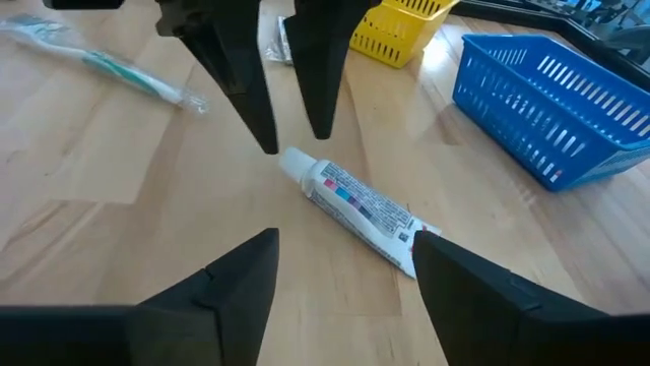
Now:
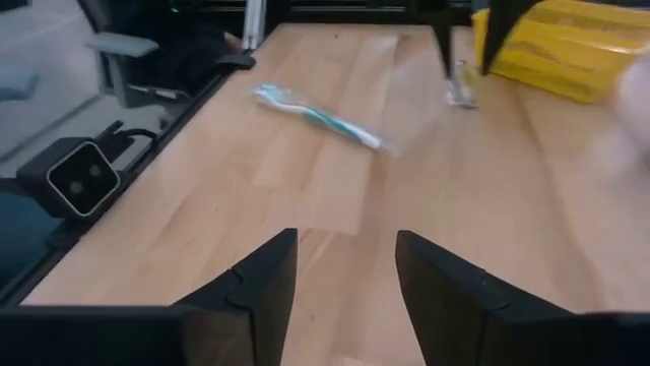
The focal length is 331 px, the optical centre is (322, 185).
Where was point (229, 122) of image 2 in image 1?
out of view
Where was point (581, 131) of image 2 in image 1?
[389, 93]
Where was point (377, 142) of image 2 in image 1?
[179, 97]
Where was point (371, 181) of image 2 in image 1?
[164, 141]
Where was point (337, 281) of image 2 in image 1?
[95, 265]
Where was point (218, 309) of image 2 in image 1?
on the gripper
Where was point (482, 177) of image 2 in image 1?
[293, 135]
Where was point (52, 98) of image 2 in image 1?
out of view
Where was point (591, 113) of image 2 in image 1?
[398, 78]
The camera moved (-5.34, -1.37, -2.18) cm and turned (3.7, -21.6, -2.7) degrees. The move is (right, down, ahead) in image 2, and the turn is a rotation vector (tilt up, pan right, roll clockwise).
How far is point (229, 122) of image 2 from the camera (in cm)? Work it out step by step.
Same point in image 1: out of view, so can't triangulate
Estimated depth ≈ 33.5 cm
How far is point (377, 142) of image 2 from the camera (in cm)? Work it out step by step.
Same point in image 1: (179, 97)
Lens distortion: small
Corrected for the turn = (179, 97) rotated by (-3.7, 21.6, 2.7) degrees = (316, 123)
Parallax in x = 316 - 377 = -61 px
Pixels from centre = 316 - 322 = -6 px
Depth = (focal length * move right - pixels from centre * move ahead) / parallax = (331 * (-5.34) - (-6) * (-2.18)) / (-61) = (-1767.54 - 13.08) / (-61) = -1780.62 / (-61) = 29.2 cm
